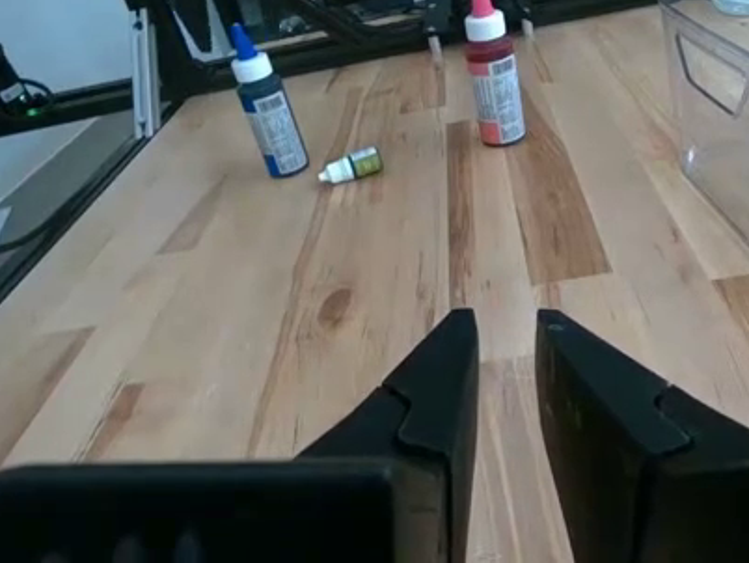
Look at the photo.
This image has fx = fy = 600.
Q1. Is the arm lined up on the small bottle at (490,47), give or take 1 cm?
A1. nope

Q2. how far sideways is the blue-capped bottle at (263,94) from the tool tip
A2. 15.1 cm to the left

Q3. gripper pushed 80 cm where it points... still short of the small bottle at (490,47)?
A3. nope

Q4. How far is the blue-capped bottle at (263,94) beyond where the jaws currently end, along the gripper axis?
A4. 36.9 cm

